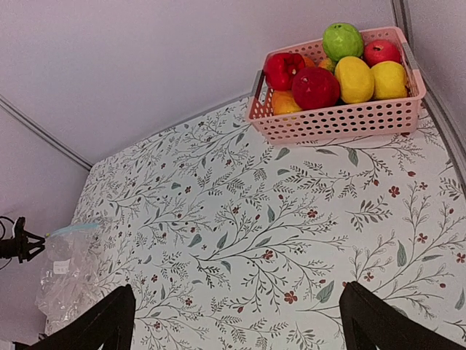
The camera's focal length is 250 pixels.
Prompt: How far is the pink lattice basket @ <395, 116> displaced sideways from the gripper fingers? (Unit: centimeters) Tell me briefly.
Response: Roughly 23.5 centimeters to the right.

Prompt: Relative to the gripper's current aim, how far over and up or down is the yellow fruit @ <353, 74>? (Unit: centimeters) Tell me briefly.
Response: Shift 17.5 centimeters to the right and 8.4 centimeters up.

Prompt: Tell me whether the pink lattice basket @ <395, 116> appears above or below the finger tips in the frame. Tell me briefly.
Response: The pink lattice basket @ <395, 116> appears above the finger tips in the frame.

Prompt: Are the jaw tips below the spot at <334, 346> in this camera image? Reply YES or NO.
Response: NO.

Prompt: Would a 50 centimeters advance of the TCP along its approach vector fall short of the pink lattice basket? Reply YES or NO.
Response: NO.

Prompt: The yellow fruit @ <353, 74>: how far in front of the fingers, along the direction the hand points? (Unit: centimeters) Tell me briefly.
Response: I'd say 28.4 centimeters.

